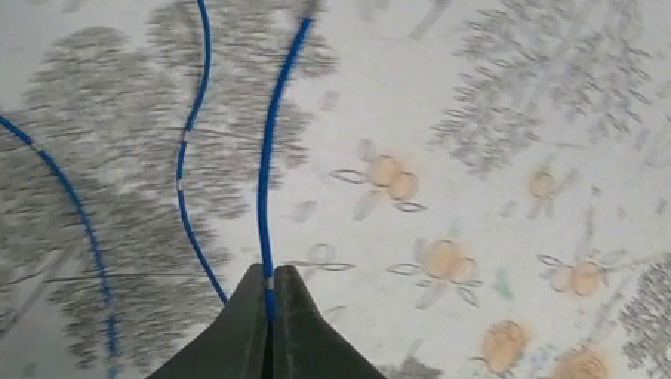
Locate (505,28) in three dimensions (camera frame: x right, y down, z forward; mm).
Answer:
(52, -50, 202)

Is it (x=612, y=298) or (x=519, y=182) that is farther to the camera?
(x=612, y=298)

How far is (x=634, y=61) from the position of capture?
0.22 m

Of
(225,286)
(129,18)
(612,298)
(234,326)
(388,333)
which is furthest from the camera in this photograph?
(612,298)

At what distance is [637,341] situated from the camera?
0.824 ft

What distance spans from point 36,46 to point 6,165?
0.03 meters

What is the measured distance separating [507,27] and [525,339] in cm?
10.8

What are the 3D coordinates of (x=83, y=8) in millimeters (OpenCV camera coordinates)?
(-64, -46, 156)

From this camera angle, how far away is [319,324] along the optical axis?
10.4 centimetres

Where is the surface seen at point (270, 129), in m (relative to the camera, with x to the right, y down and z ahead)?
(-0.019, -0.017, 0.180)

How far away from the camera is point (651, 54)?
0.737 ft

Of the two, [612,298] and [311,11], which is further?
[612,298]

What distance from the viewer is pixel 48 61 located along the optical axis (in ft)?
0.51

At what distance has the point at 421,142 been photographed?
0.20 metres

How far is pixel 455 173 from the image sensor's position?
0.675 feet

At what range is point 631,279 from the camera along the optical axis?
0.24 m

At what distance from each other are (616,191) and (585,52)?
5.2 centimetres

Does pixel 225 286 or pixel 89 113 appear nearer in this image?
pixel 89 113

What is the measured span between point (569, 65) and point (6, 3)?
16.9 cm

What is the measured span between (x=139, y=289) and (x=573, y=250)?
14.9cm

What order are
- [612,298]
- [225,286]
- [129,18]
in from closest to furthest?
1. [129,18]
2. [225,286]
3. [612,298]

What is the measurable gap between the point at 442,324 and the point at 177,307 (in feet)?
0.29

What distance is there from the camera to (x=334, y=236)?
19.5 centimetres
